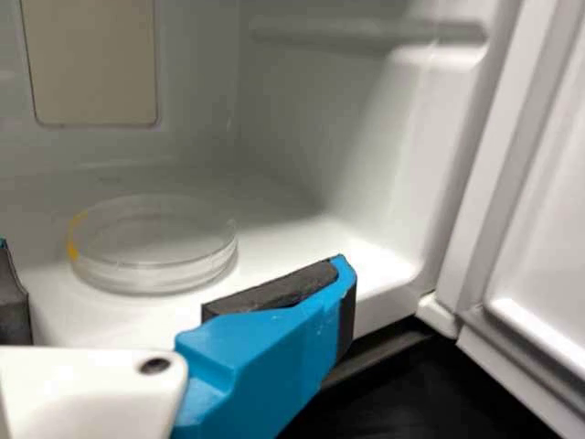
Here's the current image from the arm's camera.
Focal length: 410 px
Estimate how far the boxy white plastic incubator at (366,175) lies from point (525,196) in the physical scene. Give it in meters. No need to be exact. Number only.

0.11

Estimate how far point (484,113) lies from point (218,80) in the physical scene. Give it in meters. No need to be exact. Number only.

0.29

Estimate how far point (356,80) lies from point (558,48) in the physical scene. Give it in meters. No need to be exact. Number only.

0.14

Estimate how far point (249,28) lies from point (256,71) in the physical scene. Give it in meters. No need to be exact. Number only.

0.04

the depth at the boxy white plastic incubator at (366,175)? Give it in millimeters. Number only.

305

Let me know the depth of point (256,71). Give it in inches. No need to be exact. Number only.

16

